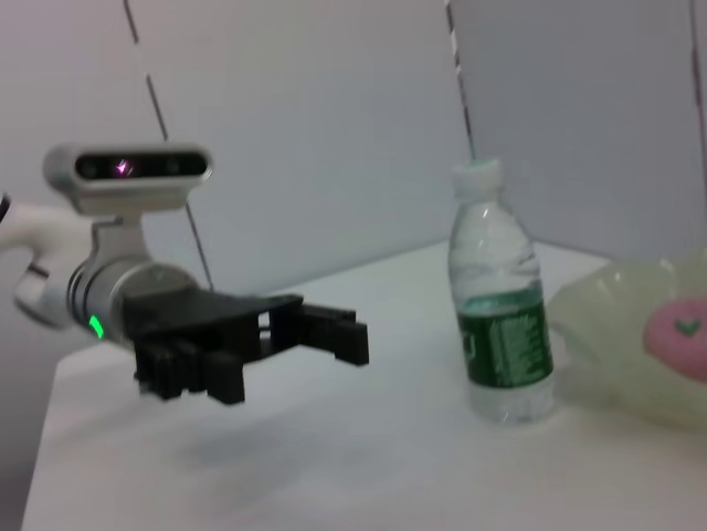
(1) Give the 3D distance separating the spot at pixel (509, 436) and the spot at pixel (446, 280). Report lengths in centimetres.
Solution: 35.6 centimetres
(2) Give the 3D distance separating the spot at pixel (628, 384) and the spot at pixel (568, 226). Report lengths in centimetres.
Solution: 39.9 centimetres
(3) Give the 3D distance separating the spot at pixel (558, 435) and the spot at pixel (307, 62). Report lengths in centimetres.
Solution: 59.3 centimetres
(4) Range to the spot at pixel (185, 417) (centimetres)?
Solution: 57.4 centimetres
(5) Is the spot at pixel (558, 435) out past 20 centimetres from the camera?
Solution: yep
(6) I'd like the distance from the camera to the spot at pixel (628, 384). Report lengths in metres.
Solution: 0.427 metres
